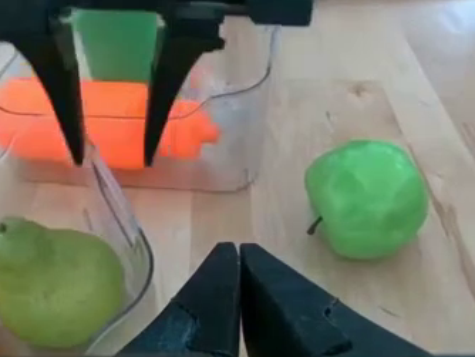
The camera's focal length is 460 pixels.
Prompt: Would shifting the apple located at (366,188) a little to the left in the picture bring it closer to the pear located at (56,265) there?
Response: yes

Prompt: Which side of the apple, right or left in the camera view, faces away from the pear?
Response: right

Prompt: Cropping slivers off the image's upper edge, which object is lost sooner, the apple or the pear?
Response: the apple

Prompt: If this image were a map with north pointing up, which of the pear or the apple would lie further north?
Response: the apple

